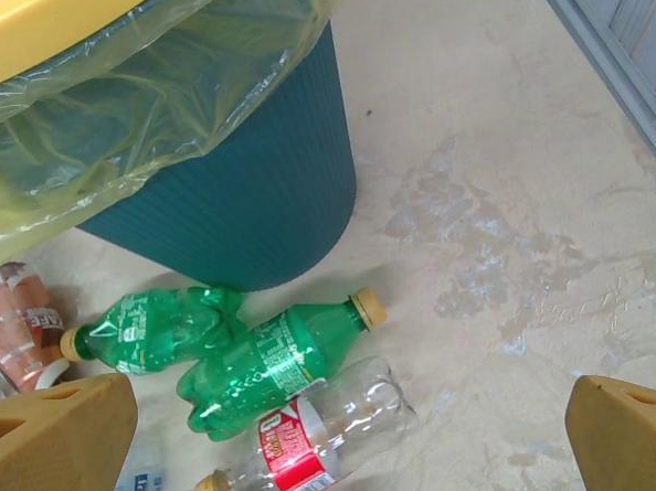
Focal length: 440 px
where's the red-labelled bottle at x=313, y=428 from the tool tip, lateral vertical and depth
2.5cm to the left, 16.3cm down, 12.6cm forward
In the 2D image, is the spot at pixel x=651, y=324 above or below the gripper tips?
above
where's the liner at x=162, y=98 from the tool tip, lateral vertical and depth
6.6cm to the left, 4.8cm up, 8.6cm forward
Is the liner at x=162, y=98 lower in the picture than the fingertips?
no
